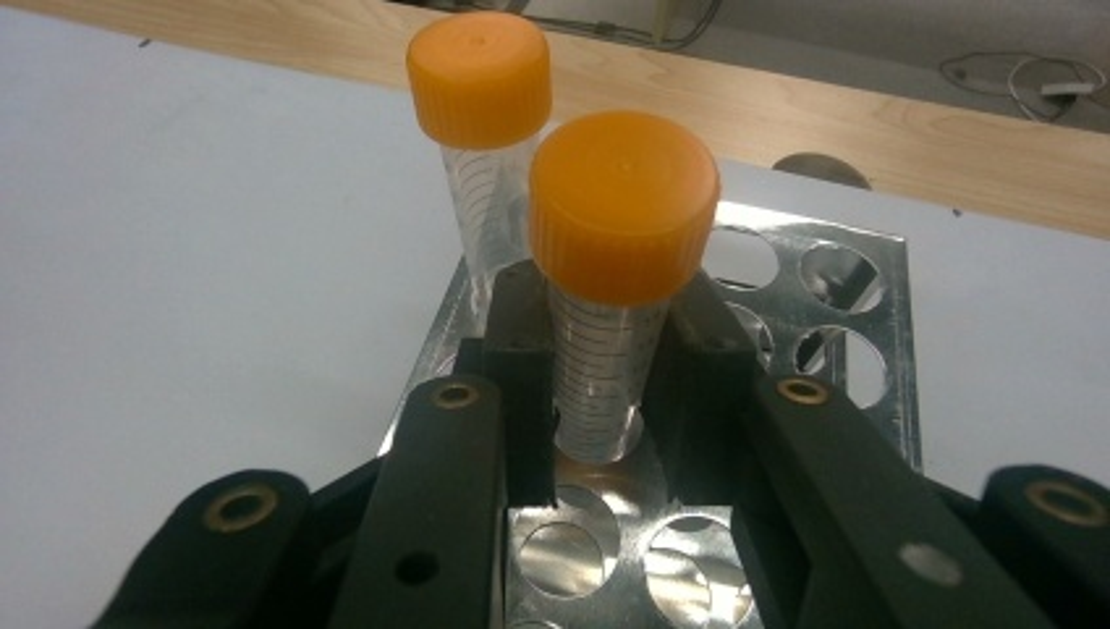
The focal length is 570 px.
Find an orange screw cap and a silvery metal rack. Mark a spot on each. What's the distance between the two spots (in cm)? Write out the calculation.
Orange screw cap: at (480, 58), depth: about 7.9 cm
Silvery metal rack: at (621, 559), depth: about 9.7 cm
Difference across the image: about 8.0 cm
Depth difference = 9.7 - 7.9 = 1.8 cm
Straight-line distance = sqrt(difference across the image^2 + depth difference^2) = sqrt(8.0^2 + 1.8^2) = 8.2 cm
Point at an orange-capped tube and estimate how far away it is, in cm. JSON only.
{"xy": [626, 182], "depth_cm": 5.7}
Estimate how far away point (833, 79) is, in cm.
139.3
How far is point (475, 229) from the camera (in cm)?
8.9
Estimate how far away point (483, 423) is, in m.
0.068
